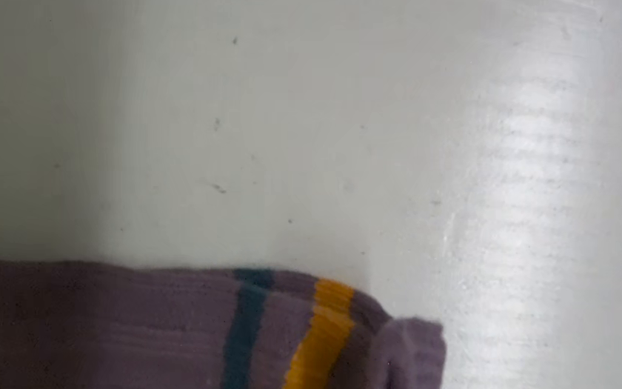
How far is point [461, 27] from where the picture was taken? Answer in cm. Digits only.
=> 12.7
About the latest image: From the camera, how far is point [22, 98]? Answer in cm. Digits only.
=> 12.8
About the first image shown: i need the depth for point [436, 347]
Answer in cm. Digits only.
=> 12.0
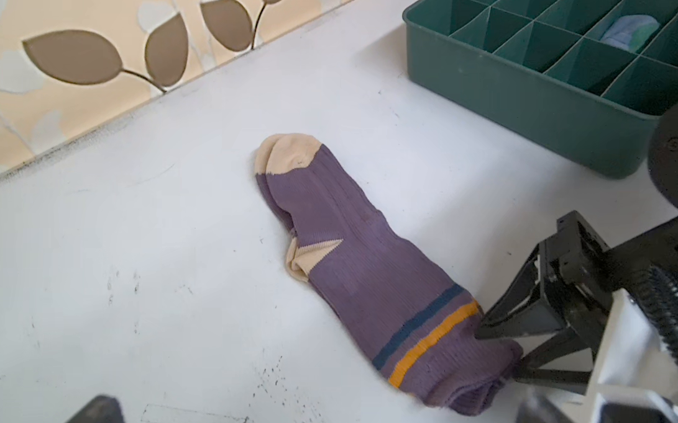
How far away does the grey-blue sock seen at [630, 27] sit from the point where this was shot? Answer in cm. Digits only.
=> 48.7
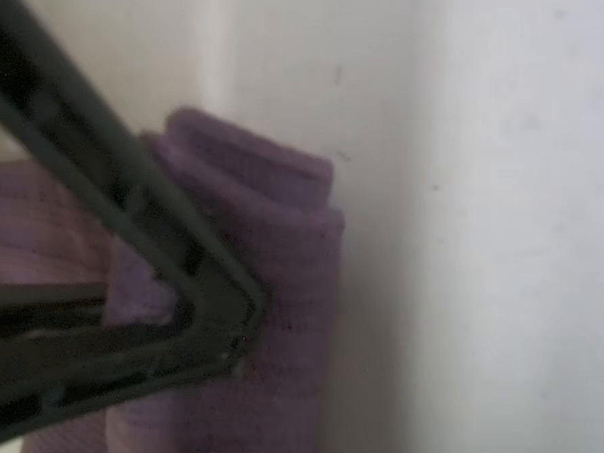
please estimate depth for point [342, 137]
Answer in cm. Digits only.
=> 8.9
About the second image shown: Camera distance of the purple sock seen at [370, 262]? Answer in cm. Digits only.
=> 38.8
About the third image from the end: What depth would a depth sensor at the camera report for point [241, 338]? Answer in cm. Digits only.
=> 11.5
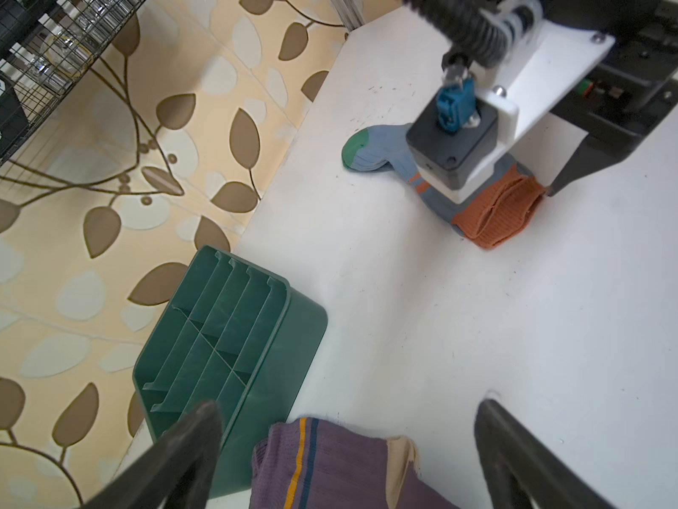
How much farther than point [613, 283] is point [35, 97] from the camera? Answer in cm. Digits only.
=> 12.0
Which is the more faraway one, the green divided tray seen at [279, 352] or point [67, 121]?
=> point [67, 121]
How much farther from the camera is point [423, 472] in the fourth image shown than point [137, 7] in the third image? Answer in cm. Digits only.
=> 13.2
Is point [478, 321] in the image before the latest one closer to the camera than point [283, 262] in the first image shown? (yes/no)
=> yes
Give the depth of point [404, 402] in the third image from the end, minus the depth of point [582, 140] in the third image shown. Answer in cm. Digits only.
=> 25.3
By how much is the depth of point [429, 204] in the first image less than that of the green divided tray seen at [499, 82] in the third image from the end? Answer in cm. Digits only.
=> 32.8
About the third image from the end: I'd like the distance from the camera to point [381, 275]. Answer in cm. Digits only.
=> 38.1
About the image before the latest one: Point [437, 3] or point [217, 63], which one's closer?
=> point [437, 3]
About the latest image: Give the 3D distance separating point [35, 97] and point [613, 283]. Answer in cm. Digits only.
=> 59.4
